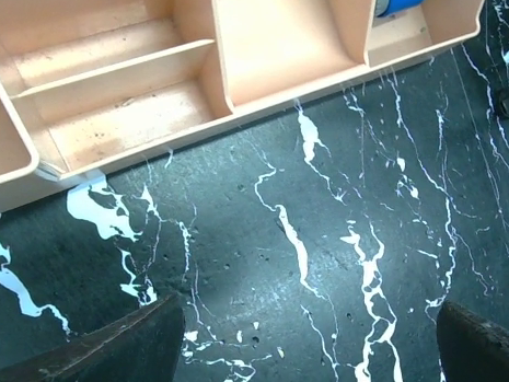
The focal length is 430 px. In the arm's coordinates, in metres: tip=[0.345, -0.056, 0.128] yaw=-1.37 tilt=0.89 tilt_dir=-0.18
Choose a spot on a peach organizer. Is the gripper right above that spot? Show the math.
Peach organizer: pixel (266, 46)
Going straight down, the gripper lands at: (232, 276)
Offset right in the picture ≈ 0.013 m
Offset up in the picture ≈ 0.123 m
Picture right, in the arm's axes = (cos(yaw), sin(yaw)) = (cos(-1.37), sin(-1.37)) = (0.199, -0.980)
Picture up, in the arm's axes = (-sin(yaw), cos(yaw)) = (0.980, 0.199)
Move = offset right × picture right + offset up × picture up = 0.013 × (0.199, -0.980) + 0.123 × (0.980, 0.199) = (0.123, 0.012) m
New position = tip + move = (0.345, -0.056) + (0.123, 0.012) = (0.468, -0.044) m
Distance to move = √(0.123² + 0.012²) = 0.124 m
Lined up (within 0.02 m)? 0.124 ≥ 0.02, so no
